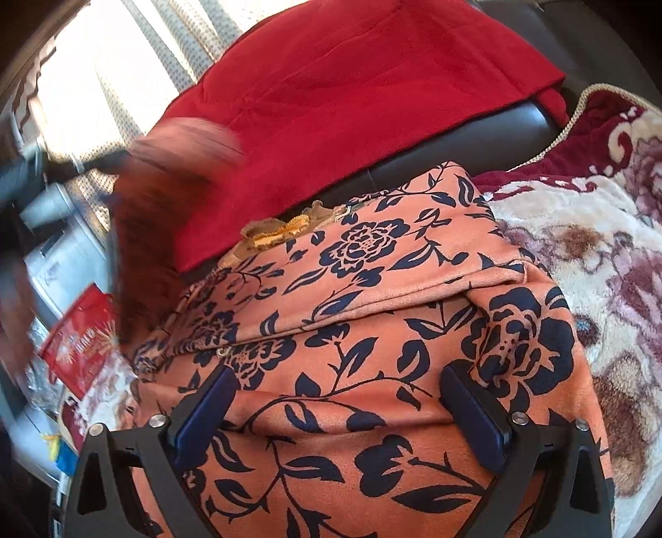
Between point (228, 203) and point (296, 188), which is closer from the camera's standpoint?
point (296, 188)

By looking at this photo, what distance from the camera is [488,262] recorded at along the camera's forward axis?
0.364ft

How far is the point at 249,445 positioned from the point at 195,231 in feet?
1.63

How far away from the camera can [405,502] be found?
6.7 centimetres

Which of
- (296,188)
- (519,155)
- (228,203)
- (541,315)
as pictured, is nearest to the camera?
(541,315)

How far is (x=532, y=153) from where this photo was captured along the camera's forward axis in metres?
0.23

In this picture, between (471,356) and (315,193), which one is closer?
(471,356)

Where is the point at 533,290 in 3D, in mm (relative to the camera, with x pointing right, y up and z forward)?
(91, 0, 90)

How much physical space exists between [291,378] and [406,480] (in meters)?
0.08

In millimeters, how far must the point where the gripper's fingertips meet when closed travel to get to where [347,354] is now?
7

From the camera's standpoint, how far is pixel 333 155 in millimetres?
334

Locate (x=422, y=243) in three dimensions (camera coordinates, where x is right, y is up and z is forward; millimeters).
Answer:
(54, 29, 149)

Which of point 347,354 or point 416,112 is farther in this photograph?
point 416,112

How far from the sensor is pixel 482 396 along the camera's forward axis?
7.5cm

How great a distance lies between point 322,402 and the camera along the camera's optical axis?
4.21 inches

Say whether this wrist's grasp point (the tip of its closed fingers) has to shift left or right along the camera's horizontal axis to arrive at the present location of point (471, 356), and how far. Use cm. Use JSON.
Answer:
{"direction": "right", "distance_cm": 6.3}

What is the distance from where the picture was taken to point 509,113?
0.22 meters

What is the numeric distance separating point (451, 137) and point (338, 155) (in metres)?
0.16

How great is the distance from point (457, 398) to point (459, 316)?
0.154ft

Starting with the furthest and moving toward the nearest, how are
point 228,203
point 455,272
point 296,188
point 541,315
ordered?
point 228,203, point 296,188, point 455,272, point 541,315

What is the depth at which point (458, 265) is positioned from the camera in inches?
4.73

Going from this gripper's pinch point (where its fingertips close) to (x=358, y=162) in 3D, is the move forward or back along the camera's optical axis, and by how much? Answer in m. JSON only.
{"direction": "forward", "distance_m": 0.192}

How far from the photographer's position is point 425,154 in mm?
285

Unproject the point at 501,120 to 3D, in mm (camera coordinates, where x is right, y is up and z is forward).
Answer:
(228, 232, 233)

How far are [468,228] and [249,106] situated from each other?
463 mm

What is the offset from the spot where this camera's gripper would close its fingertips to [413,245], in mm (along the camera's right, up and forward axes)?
(49, 65, 23)

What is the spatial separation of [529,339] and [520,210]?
0.14m
